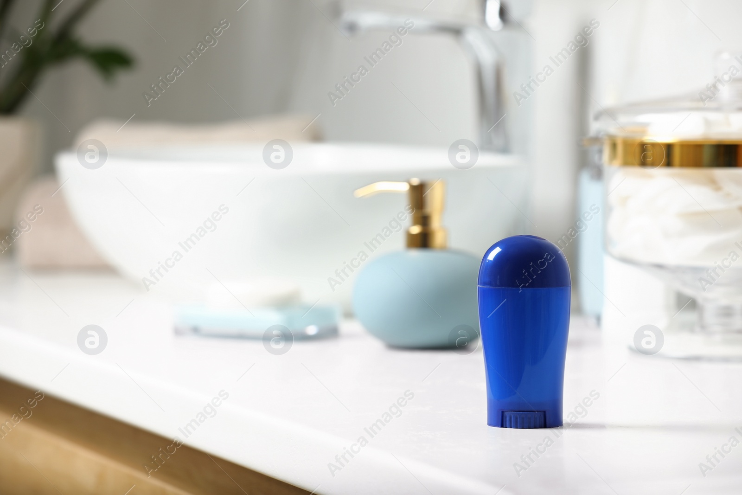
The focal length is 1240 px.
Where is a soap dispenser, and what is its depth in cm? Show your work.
Location: (419, 279)
Opposite edges: (412, 179), (424, 348)
Apparent span = √((424 − 412)² + (348 − 179)²) = 169 px
Actual span ≈ 13.5 cm
Distance from the camera = focal length × actual span / apparent span = 1240 × 13.5 / 169 = 99.1 cm
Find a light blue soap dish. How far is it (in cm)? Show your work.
Location: (257, 321)
Opposite edges: (175, 321), (338, 321)
Apparent span = 338 − 175 = 163 px
Actual span ≈ 13.6 cm
Distance from the camera = focal length × actual span / apparent span = 1240 × 13.6 / 163 = 103.5 cm
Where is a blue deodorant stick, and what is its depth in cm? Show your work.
Location: (525, 330)
Opposite edges: (523, 235), (525, 427)
Apparent span = √((525 − 523)² + (427 − 235)²) = 192 px
Actual span ≈ 11.9 cm
Distance from the camera = focal length × actual span / apparent span = 1240 × 11.9 / 192 = 76.9 cm
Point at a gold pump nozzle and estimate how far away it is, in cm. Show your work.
Location: (421, 210)
Opposite edges: (382, 181), (447, 238)
Apparent span = √((447 − 382)² + (238 − 181)²) = 86 px
Actual span ≈ 7.1 cm
Distance from the camera = focal length × actual span / apparent span = 1240 × 7.1 / 86 = 102.4 cm
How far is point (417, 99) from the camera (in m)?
1.545
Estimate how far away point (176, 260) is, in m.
1.125
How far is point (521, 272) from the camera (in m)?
0.764
